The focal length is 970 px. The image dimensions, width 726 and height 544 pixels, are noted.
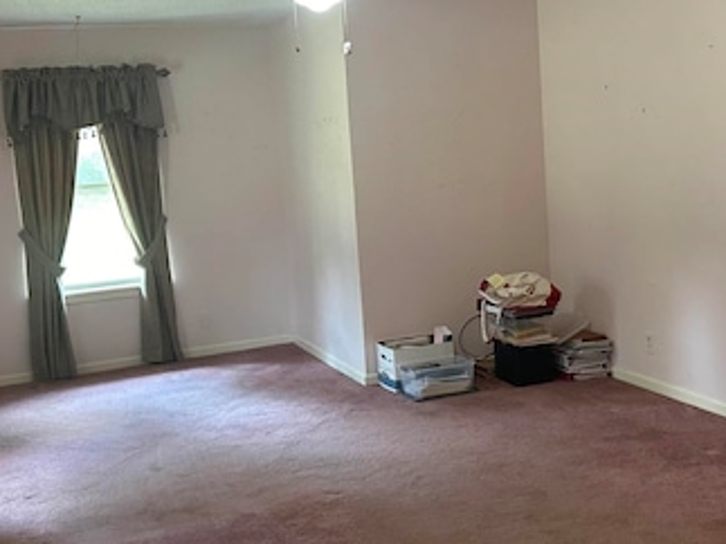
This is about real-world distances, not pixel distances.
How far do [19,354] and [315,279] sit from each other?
6.70 ft

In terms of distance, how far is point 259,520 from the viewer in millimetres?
3900

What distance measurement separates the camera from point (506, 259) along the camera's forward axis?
6010 millimetres

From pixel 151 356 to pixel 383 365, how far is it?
196cm

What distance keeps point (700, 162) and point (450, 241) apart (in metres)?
1.74

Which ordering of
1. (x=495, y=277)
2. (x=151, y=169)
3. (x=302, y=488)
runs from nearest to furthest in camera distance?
1. (x=302, y=488)
2. (x=495, y=277)
3. (x=151, y=169)

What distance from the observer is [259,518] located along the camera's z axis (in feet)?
12.9

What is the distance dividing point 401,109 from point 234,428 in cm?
205

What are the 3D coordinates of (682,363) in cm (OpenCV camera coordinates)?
(166, 47, 498)

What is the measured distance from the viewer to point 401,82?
569 centimetres

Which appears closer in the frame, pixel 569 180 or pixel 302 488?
pixel 302 488

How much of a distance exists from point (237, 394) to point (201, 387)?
337 millimetres

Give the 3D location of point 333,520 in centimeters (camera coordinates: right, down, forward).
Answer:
(-11, 96, 383)

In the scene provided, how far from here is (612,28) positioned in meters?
5.12

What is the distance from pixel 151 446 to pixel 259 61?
10.2 feet

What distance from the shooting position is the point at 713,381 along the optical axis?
15.6ft

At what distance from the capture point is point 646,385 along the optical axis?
5.28 m

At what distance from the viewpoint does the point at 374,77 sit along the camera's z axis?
565 centimetres

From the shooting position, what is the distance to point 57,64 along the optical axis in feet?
21.6

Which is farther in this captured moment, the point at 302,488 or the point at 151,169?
the point at 151,169

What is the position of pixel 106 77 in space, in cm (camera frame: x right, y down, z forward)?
(-170, -130, 657)

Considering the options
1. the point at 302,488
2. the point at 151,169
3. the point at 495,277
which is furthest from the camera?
the point at 151,169
